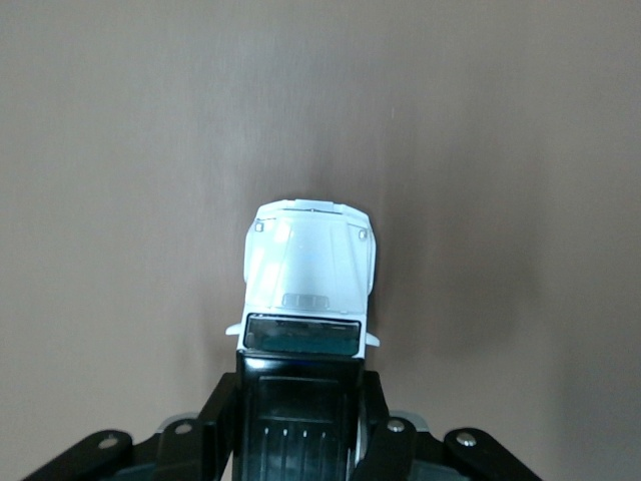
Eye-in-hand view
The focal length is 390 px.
Input: Say the depth of the spot at pixel (217, 376).
[a] 18 cm
[b] 28 cm
Output: a
Input: From where this photo was taken, how far away is the white jeep toy at (307, 302)?
[a] 44 cm
[b] 78 cm
[c] 25 cm
[d] 14 cm
Output: d
Input: Checking: how far is the spot at pixel (125, 116) from my camera right now?
[a] 28 cm
[b] 16 cm
Output: b
